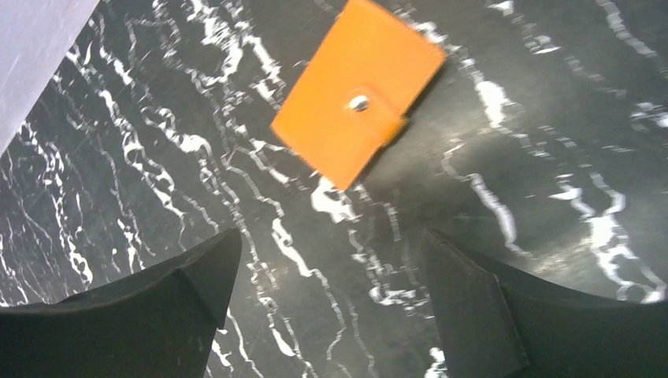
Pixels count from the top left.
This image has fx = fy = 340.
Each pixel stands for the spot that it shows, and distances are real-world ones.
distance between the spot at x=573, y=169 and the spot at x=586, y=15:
8.4 cm.
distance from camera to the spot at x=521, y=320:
7.1 cm.
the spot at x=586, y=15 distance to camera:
18.4 cm.
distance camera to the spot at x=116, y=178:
34.0 cm.
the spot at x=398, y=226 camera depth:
23.6 cm.
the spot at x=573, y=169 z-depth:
19.4 cm.
